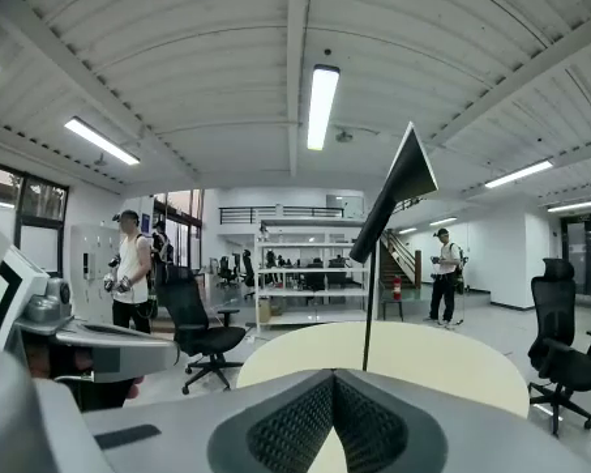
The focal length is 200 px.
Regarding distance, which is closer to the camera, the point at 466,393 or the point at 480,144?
the point at 466,393

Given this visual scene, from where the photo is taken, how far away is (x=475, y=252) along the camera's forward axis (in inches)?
166.55

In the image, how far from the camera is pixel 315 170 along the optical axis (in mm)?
3906

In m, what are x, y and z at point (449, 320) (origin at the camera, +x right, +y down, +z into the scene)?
(2.758, 1.472, 2.682)

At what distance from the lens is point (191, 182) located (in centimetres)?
398.4

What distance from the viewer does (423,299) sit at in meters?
3.588

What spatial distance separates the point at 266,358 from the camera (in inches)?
27.36

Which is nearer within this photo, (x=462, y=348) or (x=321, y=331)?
(x=462, y=348)

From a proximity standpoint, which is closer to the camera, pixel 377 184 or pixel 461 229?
pixel 377 184

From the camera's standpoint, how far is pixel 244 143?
3049 mm

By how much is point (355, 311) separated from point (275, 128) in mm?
3314

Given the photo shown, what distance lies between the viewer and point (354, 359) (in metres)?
0.643

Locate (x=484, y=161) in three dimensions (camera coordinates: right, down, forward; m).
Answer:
(3.162, -1.477, 2.457)

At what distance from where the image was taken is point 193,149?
3144mm

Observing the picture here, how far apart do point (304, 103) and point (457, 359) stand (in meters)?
2.673

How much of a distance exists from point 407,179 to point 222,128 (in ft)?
9.810

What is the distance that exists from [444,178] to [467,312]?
10.068ft

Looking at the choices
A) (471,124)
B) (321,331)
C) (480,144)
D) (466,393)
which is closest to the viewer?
(466,393)

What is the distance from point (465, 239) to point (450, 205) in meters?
1.278

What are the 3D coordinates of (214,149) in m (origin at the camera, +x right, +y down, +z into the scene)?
(-1.341, -1.427, 3.190)

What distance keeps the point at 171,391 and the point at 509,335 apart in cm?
457.1

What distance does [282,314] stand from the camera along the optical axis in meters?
3.508

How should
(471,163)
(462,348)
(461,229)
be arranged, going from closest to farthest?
(462,348)
(471,163)
(461,229)
